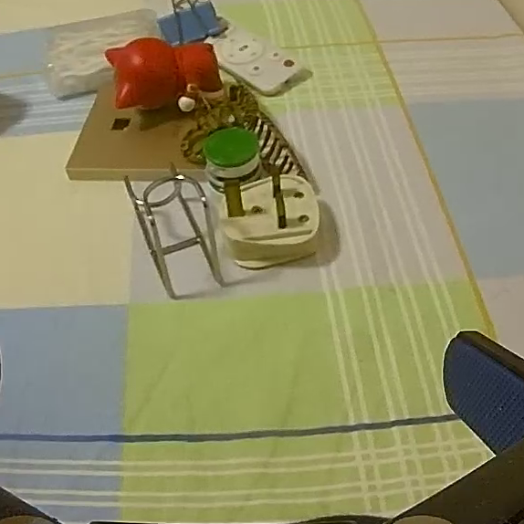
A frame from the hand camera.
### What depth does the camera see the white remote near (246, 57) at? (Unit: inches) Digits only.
18.3

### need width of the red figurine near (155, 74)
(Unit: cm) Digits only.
4.0

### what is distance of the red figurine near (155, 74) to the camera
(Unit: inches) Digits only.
16.3

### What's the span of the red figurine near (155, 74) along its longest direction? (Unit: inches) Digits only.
2.6

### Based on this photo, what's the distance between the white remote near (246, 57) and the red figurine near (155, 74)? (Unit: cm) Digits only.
8.0

